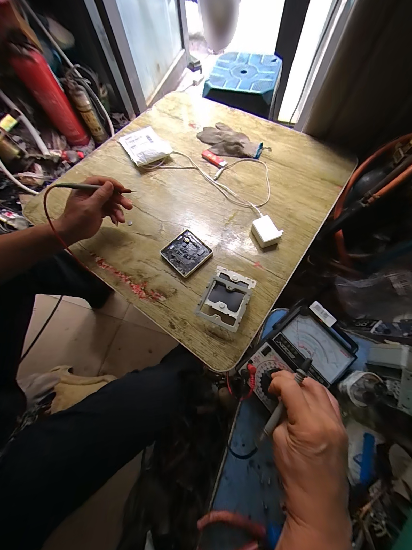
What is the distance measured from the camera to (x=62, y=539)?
0.591m

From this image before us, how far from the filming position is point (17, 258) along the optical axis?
1.245 feet

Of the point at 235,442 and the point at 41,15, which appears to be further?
the point at 41,15

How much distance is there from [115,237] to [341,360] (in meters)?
0.518

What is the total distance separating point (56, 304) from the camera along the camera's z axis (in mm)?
889

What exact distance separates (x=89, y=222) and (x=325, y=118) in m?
0.677

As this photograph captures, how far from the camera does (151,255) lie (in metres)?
0.421

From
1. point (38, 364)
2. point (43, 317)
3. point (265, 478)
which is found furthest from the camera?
point (43, 317)

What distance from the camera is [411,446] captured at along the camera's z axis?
26.5cm

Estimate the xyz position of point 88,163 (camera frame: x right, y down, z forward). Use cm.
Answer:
(-34.8, -33.0, 54.9)

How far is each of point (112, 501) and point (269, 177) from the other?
1.188m

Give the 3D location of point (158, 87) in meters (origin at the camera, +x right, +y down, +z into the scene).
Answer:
(-0.349, -1.385, 1.374)

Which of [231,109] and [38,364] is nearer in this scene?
[231,109]

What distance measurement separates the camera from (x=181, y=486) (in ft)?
1.850

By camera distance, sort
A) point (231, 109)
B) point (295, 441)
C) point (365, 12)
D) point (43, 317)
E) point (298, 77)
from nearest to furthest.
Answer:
point (295, 441) < point (365, 12) < point (231, 109) < point (43, 317) < point (298, 77)

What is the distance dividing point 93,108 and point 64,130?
0.730ft

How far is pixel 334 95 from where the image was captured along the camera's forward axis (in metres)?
0.475

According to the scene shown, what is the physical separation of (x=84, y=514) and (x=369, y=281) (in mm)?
1175

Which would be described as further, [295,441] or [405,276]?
[405,276]

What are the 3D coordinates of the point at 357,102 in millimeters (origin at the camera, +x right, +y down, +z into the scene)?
(385, -437, 470)

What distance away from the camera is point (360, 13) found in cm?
36.7

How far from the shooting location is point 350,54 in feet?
1.348

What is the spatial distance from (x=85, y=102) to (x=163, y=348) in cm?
139.6
